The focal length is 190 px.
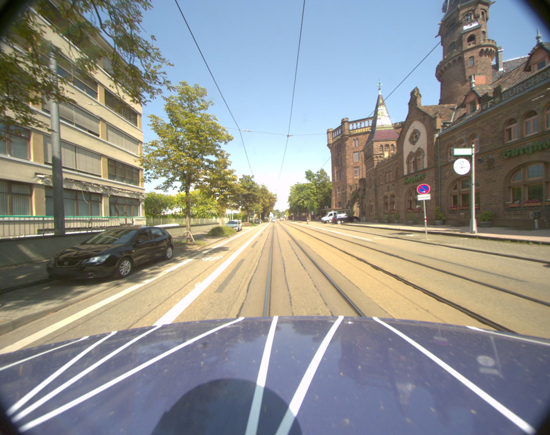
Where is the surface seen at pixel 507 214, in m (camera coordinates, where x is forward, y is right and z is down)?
(12.24, 14.69, -0.33)

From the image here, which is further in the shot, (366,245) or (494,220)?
(494,220)

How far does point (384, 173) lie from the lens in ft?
84.3

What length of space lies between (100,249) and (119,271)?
94 cm

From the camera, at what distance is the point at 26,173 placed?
1417 centimetres

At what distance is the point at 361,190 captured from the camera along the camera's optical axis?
33960mm

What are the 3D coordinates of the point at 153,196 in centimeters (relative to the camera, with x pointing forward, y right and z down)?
(4320, -2737, -526)

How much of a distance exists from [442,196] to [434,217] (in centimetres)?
191

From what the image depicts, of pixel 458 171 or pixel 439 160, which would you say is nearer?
pixel 458 171

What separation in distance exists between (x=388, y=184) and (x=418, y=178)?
612 centimetres

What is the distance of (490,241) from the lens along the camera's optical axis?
31.8ft

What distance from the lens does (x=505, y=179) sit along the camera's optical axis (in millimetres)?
12404

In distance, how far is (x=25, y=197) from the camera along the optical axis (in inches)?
577

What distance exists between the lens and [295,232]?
2099 cm

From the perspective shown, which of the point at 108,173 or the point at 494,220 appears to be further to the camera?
the point at 108,173

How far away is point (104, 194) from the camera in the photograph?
67.9 ft

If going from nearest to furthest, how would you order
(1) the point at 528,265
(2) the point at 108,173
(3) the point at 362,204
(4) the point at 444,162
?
(1) the point at 528,265
(4) the point at 444,162
(2) the point at 108,173
(3) the point at 362,204

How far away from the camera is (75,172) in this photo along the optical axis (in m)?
17.6

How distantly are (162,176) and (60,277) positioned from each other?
29.9 ft

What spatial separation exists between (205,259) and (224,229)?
10.5 m

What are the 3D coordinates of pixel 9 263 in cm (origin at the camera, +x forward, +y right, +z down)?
(664, -915, 151)

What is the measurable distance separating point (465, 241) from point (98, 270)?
16.1m

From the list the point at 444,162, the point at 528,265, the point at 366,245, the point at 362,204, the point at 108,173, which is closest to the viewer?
the point at 528,265
